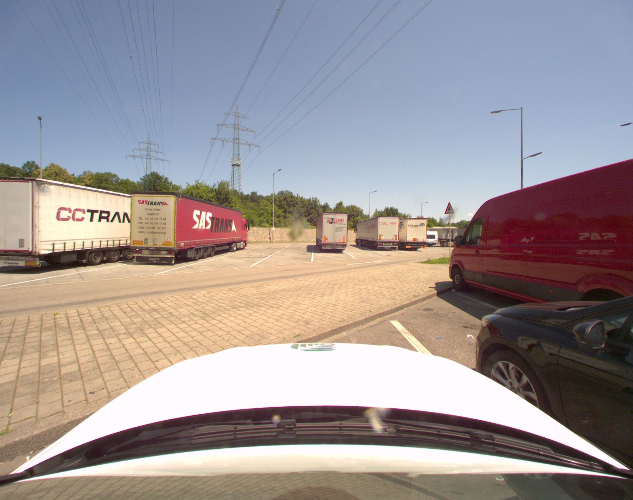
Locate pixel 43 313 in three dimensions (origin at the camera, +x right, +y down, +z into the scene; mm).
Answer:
(-4989, 1148, 4907)

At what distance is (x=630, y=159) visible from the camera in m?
3.57

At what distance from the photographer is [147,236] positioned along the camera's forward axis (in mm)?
14805

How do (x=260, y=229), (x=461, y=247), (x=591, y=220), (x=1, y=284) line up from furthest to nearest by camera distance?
(x=260, y=229) → (x=1, y=284) → (x=461, y=247) → (x=591, y=220)

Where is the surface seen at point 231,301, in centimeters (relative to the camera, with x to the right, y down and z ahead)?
(-190, 112, 606)

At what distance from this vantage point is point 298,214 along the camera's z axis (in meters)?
57.1

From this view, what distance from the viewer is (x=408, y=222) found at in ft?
108

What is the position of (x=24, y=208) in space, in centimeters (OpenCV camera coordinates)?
(-1213, -170, 1098)

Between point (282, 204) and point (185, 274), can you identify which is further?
point (282, 204)

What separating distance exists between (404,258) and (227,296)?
54.8ft

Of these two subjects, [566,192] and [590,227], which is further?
[566,192]

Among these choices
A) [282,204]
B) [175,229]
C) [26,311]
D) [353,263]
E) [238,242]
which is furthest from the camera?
[282,204]

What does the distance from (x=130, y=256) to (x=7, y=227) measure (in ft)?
21.0

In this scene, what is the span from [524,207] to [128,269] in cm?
1586

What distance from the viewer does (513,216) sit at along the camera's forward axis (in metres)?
5.70

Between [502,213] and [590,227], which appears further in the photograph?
[502,213]

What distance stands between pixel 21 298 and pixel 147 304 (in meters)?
4.41

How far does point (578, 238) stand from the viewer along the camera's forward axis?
4.23m

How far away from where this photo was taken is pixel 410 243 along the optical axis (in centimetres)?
3665

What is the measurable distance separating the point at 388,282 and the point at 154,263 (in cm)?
1373

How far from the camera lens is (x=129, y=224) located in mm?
14385

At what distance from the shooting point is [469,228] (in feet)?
24.8

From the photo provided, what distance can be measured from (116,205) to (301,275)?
1242 cm
